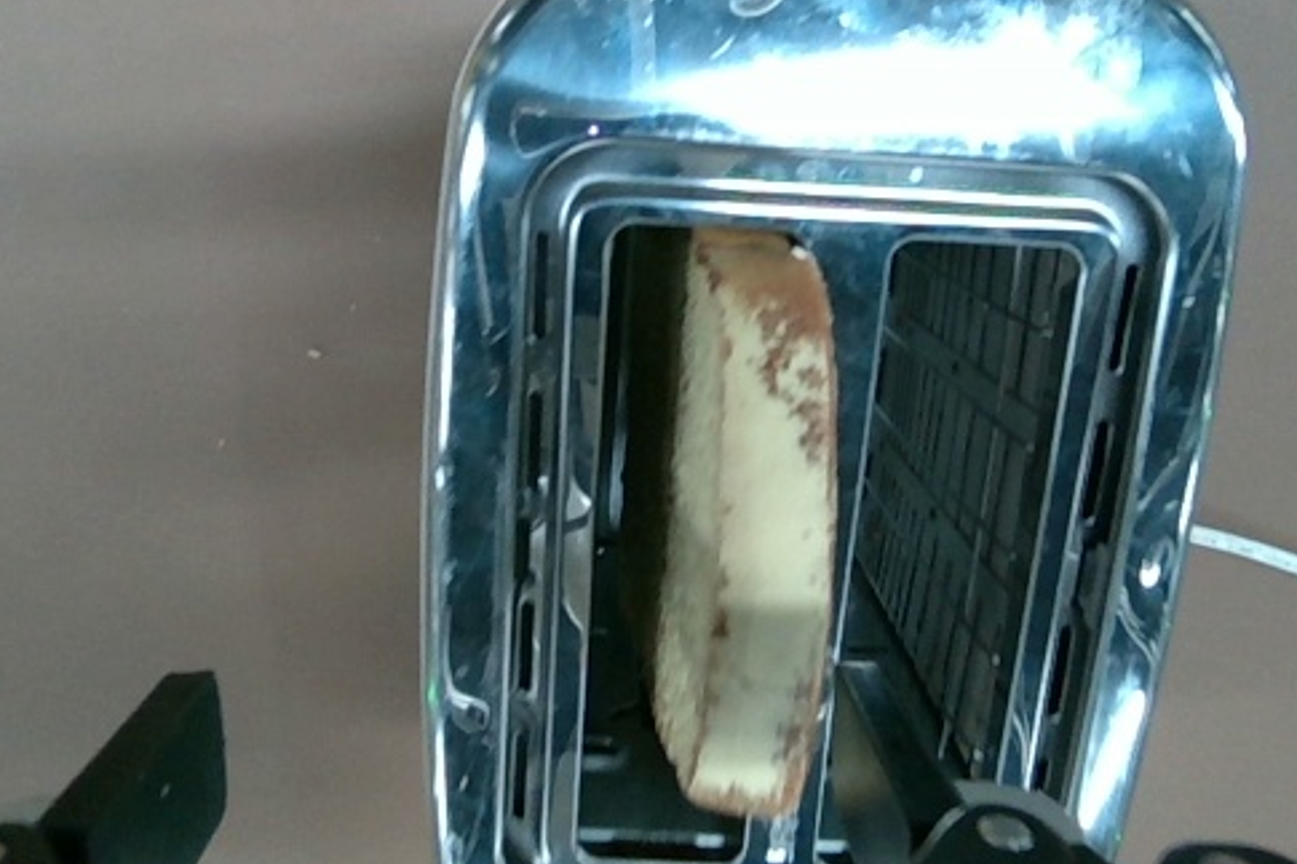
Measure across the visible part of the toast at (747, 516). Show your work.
Real size ≈ 9.9 cm
Edge pixels: (715, 810), (778, 236)
Size in pixels = √((778 - 715)² + (810 - 236)²) = 577 px
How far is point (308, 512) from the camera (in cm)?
39.8
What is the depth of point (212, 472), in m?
0.394
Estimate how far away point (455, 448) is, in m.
0.203
